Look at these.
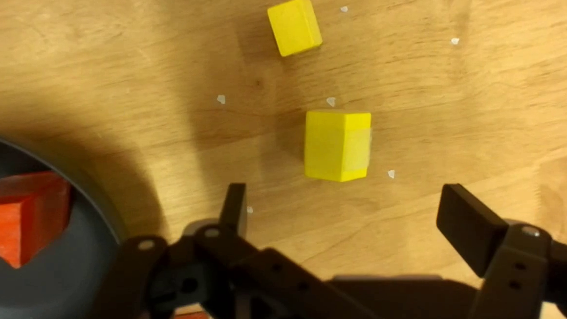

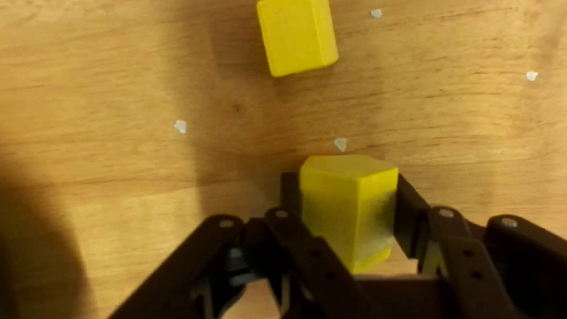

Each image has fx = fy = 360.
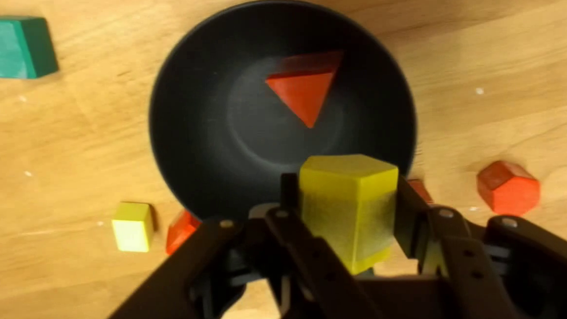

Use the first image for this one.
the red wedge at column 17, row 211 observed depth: 6.9 inches
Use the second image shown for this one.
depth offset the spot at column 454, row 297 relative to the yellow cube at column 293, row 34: -2.2 inches
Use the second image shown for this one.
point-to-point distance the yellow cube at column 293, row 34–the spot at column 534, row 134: 5.2 inches
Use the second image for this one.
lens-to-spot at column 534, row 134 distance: 7.0 inches
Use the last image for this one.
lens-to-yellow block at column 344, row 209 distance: 5.3 inches
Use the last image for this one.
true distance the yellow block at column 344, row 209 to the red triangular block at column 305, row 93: 5.0 inches
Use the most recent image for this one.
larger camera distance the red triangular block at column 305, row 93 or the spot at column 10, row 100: The spot at column 10, row 100
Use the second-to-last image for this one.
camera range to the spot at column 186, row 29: 5.8 inches
